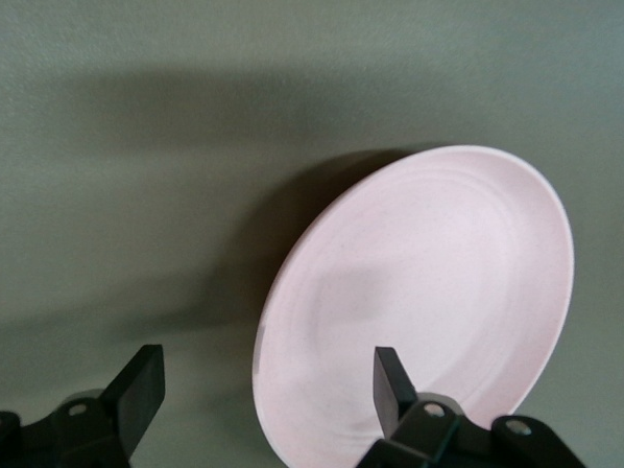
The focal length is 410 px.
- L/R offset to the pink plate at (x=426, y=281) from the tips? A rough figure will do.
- Something like 0.09 m right.
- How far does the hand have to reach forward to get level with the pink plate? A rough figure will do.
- Roughly 0.07 m ahead of the tips.
